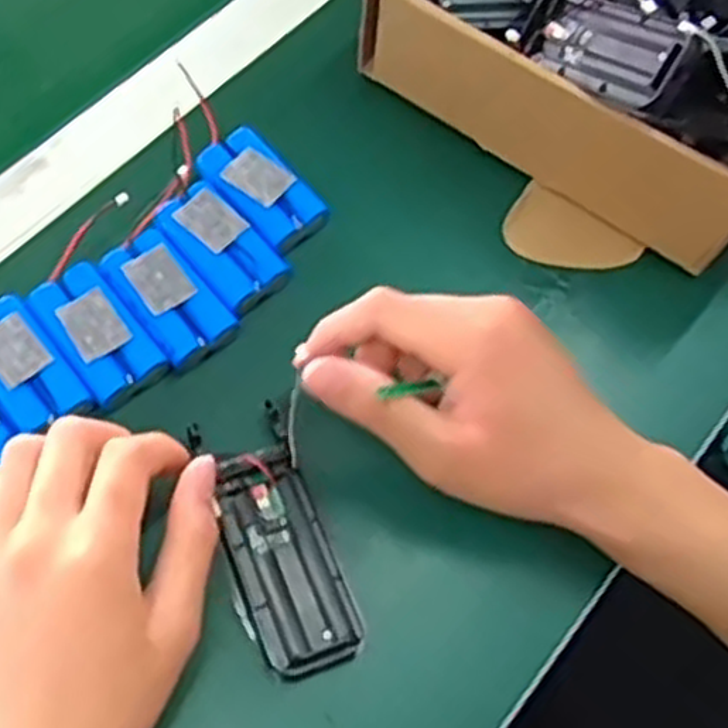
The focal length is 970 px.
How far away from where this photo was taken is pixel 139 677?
33.1 centimetres

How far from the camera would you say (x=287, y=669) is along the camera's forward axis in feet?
1.27

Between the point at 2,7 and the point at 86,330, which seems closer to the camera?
the point at 86,330

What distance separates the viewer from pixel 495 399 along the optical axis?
380 millimetres

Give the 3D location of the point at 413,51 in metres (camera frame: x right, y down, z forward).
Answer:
(0.025, -0.159, 0.486)

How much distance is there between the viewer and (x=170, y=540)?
35.5cm

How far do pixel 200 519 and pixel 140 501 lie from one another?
1.05 inches

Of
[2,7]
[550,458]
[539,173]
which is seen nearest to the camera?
[550,458]

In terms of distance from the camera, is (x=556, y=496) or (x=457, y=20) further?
(x=457, y=20)

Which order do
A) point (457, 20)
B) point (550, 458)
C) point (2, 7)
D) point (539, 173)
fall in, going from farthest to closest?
point (2, 7) → point (539, 173) → point (457, 20) → point (550, 458)

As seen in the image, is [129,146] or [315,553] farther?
[129,146]

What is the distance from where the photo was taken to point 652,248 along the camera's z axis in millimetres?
494

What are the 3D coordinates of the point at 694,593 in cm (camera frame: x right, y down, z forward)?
(12.5, 8.6, 41.1)

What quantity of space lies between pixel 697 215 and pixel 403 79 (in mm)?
159

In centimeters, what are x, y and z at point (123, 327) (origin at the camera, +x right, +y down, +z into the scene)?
(-10.8, -1.6, 42.8)

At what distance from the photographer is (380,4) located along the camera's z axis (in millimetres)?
473

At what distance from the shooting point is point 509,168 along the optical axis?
512mm

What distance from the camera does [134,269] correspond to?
0.44 metres

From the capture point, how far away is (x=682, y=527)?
39.9 cm

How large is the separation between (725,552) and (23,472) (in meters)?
0.27

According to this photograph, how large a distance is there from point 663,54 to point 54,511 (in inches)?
12.17

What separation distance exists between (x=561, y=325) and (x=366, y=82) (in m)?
0.17

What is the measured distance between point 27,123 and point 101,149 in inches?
51.95
